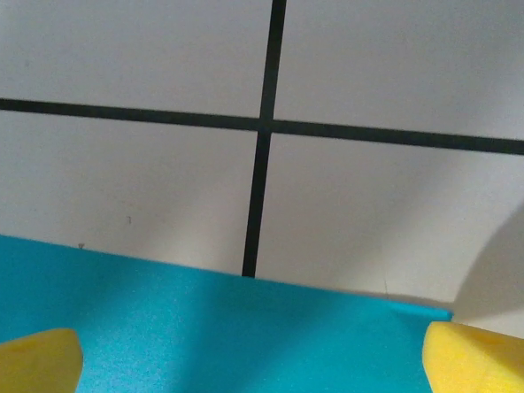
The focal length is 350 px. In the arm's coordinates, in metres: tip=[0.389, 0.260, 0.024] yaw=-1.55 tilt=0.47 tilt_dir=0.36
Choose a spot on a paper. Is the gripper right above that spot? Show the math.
Paper: pixel (224, 344)
Going straight down, the gripper lands at: (255, 329)
Error right in the picture ~ -0.010 m
Error up in the picture ~ -0.006 m
Picture right, in the arm's axes = (cos(yaw), sin(yaw)) = (cos(-1.55), sin(-1.55)) = (0.021, -1.000)
Picture up, in the arm's axes = (-sin(yaw), cos(yaw)) = (1.000, 0.021)
Move = error right * picture right + error up * picture up = -0.010 * (0.021, -1.000) + (-0.006) * (1.000, 0.021) = (-0.006, 0.010) m
New position = tip + move = (0.389, 0.260) + (-0.006, 0.010) = (0.383, 0.270) m
Distance to move = sqrt((-0.006)**2 + 0.010**2) = 0.012 m
Lined up (within 0.02 m)? 0.012 < 0.02, so yes
